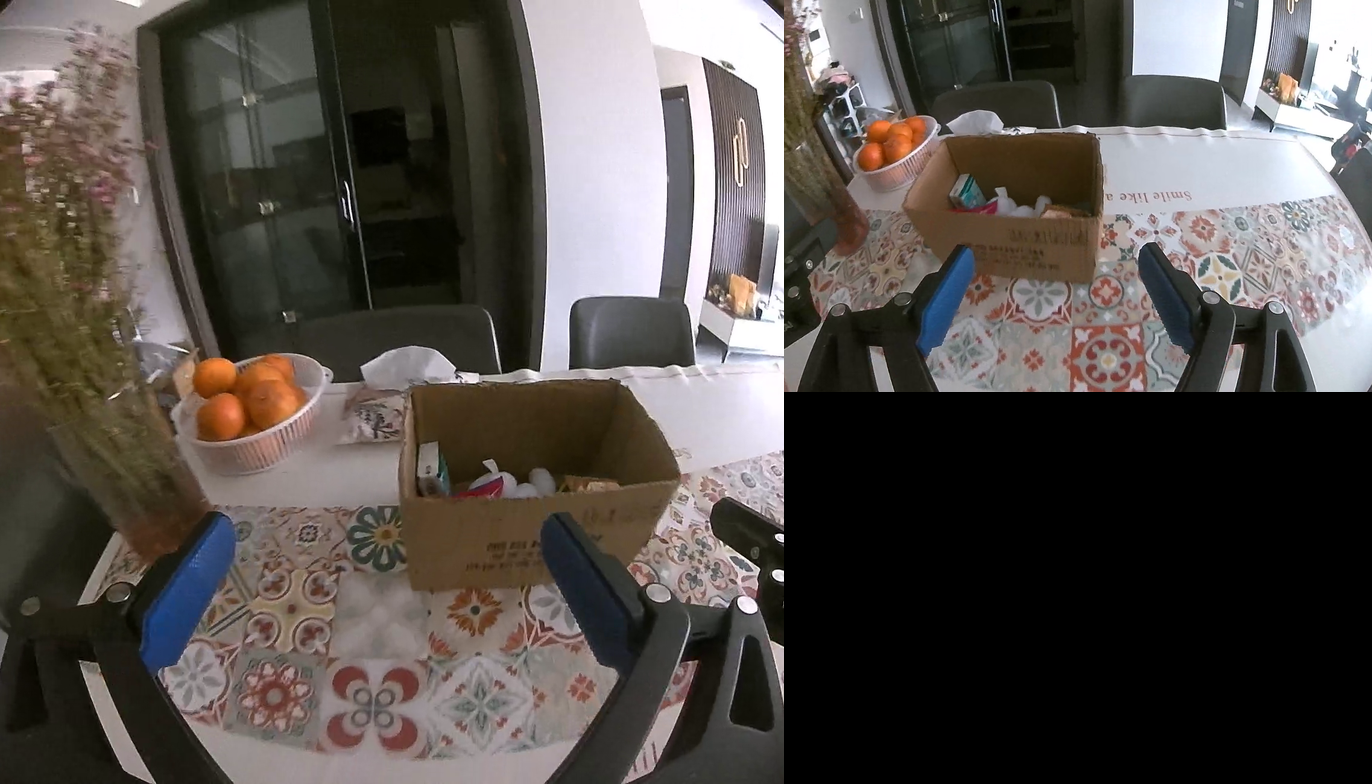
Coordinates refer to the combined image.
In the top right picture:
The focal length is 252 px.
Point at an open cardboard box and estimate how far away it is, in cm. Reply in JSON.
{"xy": [1018, 241], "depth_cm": 26.7}
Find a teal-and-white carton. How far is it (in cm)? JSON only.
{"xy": [967, 194], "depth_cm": 38.3}
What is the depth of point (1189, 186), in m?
0.461
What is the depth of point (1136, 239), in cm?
38.4
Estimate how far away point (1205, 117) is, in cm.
65.8
